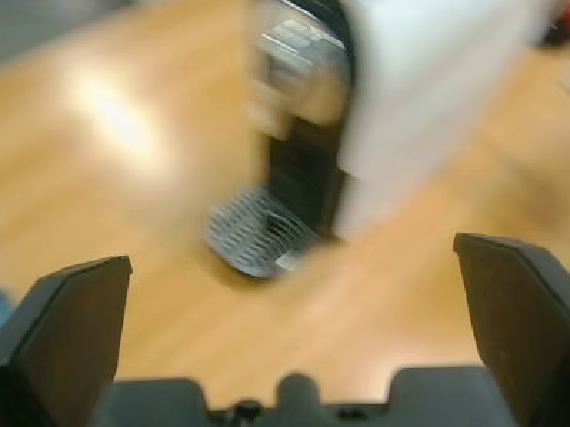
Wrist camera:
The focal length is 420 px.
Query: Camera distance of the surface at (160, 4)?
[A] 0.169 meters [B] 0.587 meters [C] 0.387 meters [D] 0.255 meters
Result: [B] 0.587 meters
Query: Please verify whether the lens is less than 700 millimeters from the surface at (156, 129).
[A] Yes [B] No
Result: [A] Yes
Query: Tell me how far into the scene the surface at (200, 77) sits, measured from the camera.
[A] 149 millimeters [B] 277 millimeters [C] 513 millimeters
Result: [C] 513 millimeters
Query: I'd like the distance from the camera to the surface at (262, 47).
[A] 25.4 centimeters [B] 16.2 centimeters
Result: [A] 25.4 centimeters
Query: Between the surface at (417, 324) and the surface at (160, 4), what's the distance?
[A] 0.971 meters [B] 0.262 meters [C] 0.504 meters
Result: [C] 0.504 meters
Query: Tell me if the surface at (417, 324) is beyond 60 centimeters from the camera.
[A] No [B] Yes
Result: [A] No
